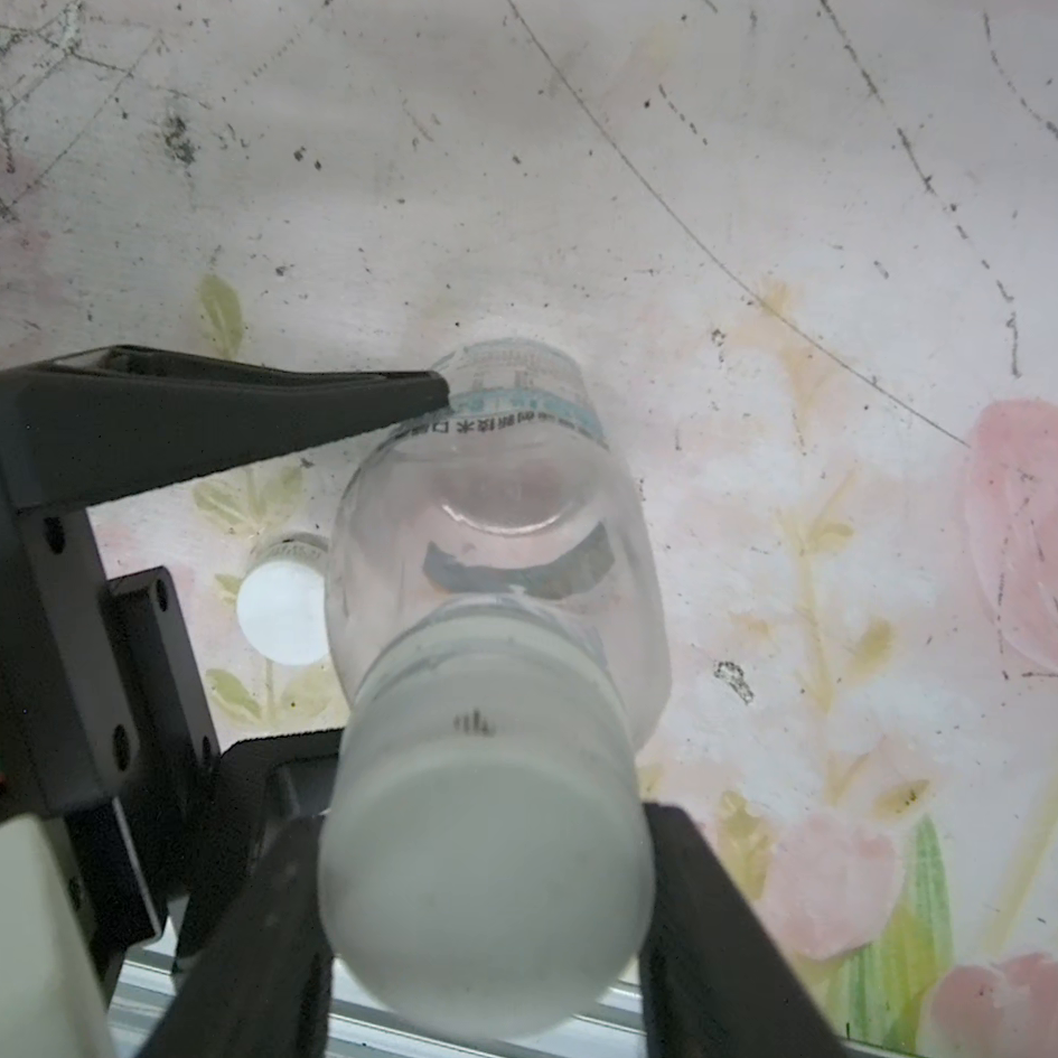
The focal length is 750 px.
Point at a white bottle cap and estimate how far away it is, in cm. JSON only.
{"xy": [484, 859], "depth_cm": 8.3}
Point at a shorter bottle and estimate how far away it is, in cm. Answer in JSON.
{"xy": [447, 793], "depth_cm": 8.2}
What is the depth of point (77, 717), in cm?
12.6
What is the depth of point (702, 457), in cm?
25.0
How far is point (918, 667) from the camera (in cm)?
26.1
